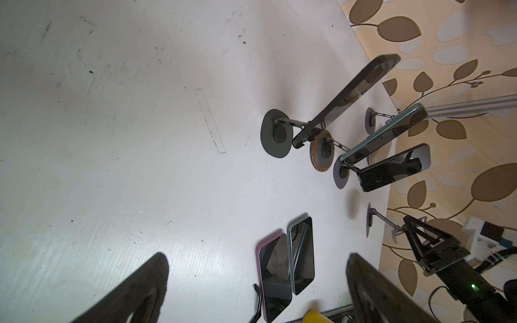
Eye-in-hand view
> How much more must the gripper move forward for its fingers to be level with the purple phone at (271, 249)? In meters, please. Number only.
0.159
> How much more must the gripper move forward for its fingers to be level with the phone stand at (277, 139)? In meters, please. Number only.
0.245
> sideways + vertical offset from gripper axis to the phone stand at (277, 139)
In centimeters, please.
3.6 to the right, 2.7 down
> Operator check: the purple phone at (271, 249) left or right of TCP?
right
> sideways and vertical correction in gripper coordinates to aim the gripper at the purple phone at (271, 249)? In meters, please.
0.026 to the right, 0.191 down
